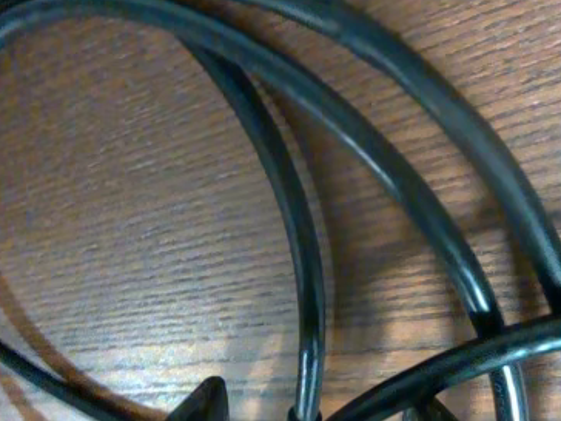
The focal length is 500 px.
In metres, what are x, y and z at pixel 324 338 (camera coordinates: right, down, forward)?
(0.010, 0.028, 0.107)

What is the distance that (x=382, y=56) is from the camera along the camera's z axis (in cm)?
8.3

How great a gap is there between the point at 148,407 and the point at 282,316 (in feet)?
0.190

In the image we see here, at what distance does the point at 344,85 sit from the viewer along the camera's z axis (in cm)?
9.4

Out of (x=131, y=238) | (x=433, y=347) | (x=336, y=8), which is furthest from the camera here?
(x=131, y=238)

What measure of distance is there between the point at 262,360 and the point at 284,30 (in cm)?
7.7

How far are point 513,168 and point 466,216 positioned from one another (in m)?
0.015

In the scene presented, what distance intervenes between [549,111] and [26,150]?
0.118 metres

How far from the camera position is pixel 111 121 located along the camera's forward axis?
4.59 inches

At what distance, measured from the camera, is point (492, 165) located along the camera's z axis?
0.269 ft

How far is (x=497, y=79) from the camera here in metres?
0.084

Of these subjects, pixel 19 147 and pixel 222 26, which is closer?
pixel 222 26

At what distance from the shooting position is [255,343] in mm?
123

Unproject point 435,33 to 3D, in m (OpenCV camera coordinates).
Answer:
(0.027, -0.030, 0.085)

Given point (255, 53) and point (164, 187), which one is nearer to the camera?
point (255, 53)

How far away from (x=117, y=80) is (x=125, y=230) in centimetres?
3.6

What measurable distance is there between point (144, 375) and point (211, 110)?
80 mm

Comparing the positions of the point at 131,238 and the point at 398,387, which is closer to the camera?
the point at 398,387

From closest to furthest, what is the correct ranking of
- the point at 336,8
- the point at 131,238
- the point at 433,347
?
the point at 336,8, the point at 433,347, the point at 131,238

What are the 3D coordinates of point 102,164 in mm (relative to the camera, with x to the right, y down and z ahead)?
(-42, -11, 122)

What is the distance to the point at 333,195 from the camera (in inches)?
4.03

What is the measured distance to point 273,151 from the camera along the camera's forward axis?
97mm

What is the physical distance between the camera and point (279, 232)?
11.0cm
